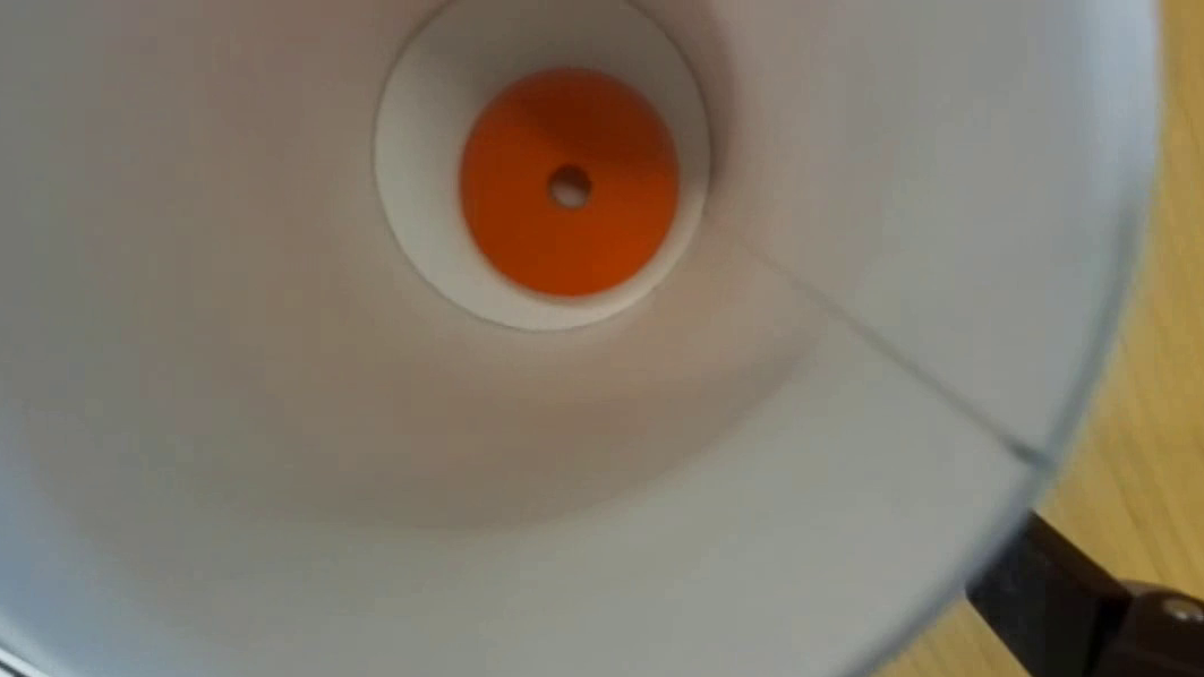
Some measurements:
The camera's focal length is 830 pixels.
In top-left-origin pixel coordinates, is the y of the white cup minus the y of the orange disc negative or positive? positive
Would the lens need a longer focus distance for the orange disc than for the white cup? yes
